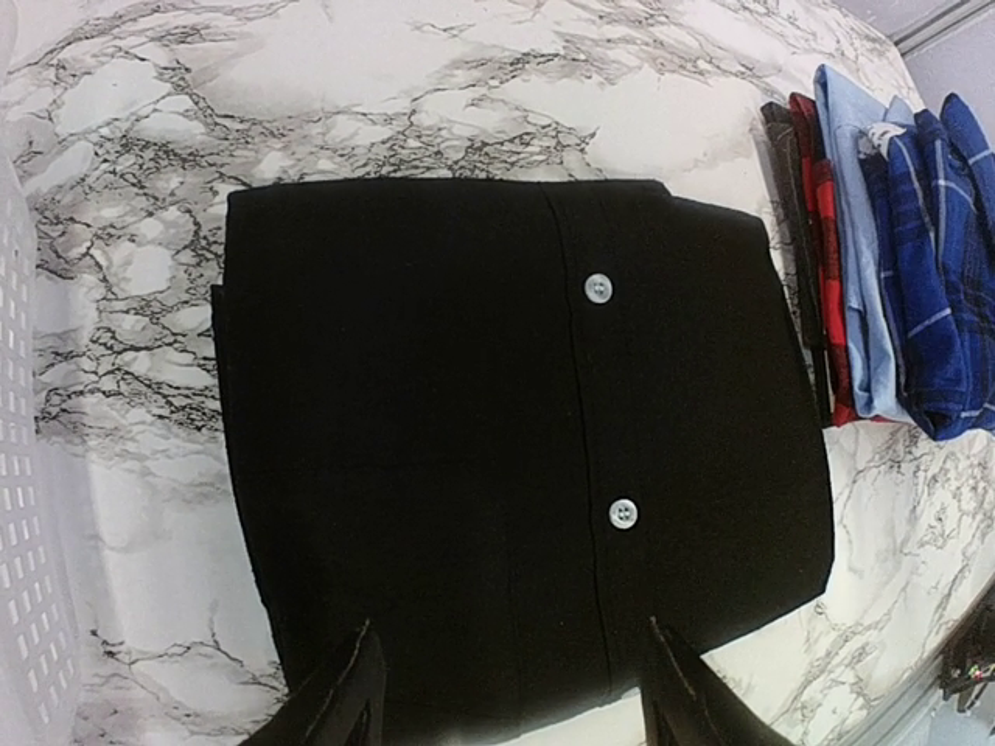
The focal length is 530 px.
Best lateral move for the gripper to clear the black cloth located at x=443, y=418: right.
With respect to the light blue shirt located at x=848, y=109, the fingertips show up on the left side of the frame.
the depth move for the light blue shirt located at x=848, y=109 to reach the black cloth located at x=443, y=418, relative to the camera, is closer
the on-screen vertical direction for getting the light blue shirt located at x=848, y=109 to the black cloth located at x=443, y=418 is down
